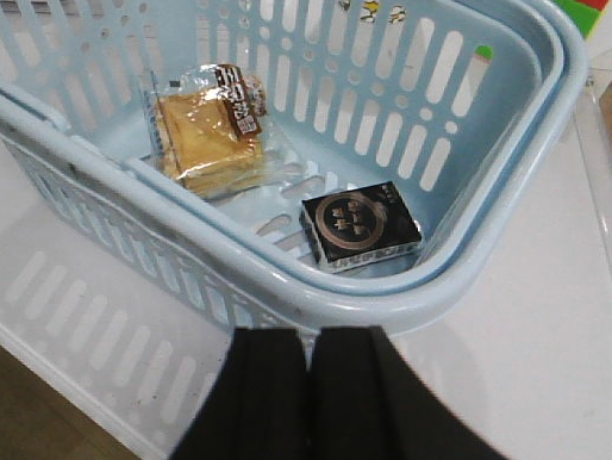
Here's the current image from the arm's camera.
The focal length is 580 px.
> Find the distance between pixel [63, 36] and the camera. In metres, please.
0.380
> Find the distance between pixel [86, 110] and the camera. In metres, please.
0.428
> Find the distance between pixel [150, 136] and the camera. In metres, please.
0.463
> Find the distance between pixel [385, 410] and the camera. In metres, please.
0.088
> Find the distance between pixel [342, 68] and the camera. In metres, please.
0.404
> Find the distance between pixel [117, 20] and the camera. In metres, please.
0.413
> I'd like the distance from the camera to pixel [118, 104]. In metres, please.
0.456
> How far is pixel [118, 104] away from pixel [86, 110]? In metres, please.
0.033
